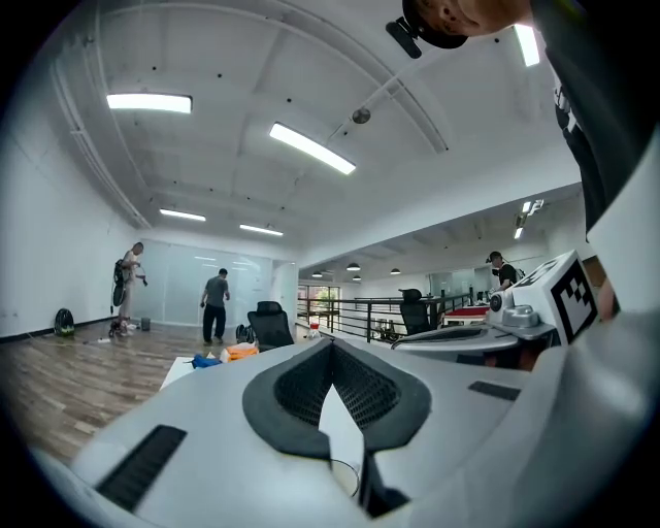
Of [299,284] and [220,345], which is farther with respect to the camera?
[299,284]

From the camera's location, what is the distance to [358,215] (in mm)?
3651

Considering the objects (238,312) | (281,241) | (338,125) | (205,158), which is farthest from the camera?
(281,241)

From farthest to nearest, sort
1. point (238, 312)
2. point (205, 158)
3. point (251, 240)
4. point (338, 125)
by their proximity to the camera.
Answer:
1. point (251, 240)
2. point (238, 312)
3. point (205, 158)
4. point (338, 125)

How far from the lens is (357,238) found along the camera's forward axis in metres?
3.615

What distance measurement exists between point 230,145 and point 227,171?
80.9 centimetres

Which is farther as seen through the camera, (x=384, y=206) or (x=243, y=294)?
(x=243, y=294)

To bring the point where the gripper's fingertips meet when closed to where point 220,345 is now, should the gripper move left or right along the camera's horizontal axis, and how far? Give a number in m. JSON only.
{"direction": "left", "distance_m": 2.339}

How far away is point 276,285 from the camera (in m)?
5.485

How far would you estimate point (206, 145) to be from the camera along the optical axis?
214.0 centimetres

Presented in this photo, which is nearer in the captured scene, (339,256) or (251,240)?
(339,256)

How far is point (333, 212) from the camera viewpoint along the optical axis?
4438 mm

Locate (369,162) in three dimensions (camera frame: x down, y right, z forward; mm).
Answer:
(-2084, 779, 2824)

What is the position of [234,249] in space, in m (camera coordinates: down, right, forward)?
(-0.485, -3.192, 4.636)

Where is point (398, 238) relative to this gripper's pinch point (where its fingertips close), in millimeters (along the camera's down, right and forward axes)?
(-537, 1282, 2742)

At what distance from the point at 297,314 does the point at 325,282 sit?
160.1 centimetres

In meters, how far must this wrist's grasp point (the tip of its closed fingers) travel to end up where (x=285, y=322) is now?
1.976

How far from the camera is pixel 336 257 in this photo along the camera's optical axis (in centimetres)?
432.3

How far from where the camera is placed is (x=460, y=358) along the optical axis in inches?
3.29

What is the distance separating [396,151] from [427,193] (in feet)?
3.305

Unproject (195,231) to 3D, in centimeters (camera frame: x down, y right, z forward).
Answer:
(-101.6, -428.2, 393.2)

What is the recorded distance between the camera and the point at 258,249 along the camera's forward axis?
16.806 feet

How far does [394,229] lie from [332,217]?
2.133 metres

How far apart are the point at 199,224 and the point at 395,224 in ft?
18.375

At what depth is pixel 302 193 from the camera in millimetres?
3956

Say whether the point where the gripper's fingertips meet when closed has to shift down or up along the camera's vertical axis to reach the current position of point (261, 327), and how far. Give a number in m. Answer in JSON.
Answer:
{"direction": "down", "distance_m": 0.658}

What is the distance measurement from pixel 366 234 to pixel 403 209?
38.75 inches
